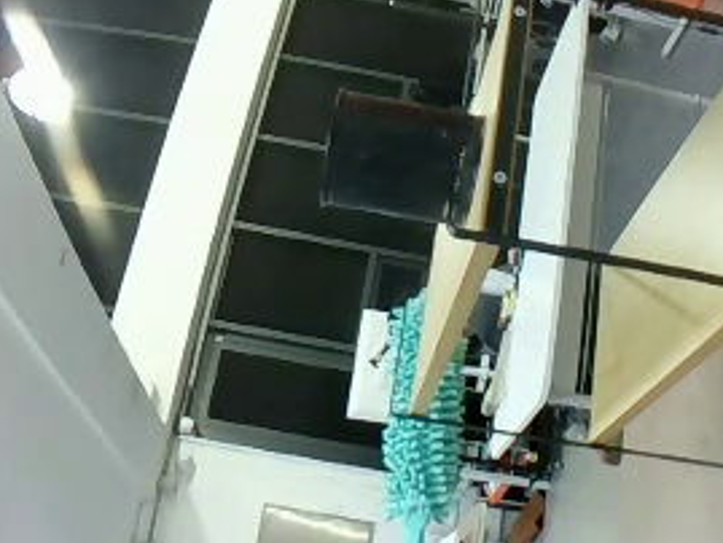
### How far back from the lens is the spot at pixel (372, 49)?
[A] 506 cm
[B] 2240 cm
[C] 1065 cm
[D] 4714 cm
[A] 506 cm

### Estimate the distance between the camera and the spot at pixel (116, 159).
[A] 908 cm
[B] 481 cm
[B] 481 cm

### The spot at pixel (63, 133) or the spot at pixel (44, 248): which one is farther away from the camera?
[A] the spot at pixel (44, 248)
[B] the spot at pixel (63, 133)
[B] the spot at pixel (63, 133)

### How far apart, point to point, are the spot at pixel (73, 22) and the spot at pixel (372, 49)?
[A] 68 cm
[B] 158 cm
[C] 242 cm
[D] 104 cm
[B] 158 cm

### Can you tell how far the spot at pixel (167, 520) is from the camera?
[A] 1398 cm
[B] 286 cm
[C] 485 cm
[D] 824 cm
[C] 485 cm

### Give me the range from the camera to the spot at pixel (73, 22).
[A] 494 cm
[B] 920 cm
[A] 494 cm

### Camera distance of the spot at pixel (44, 477)?
[A] 218 cm
[B] 387 cm
[B] 387 cm

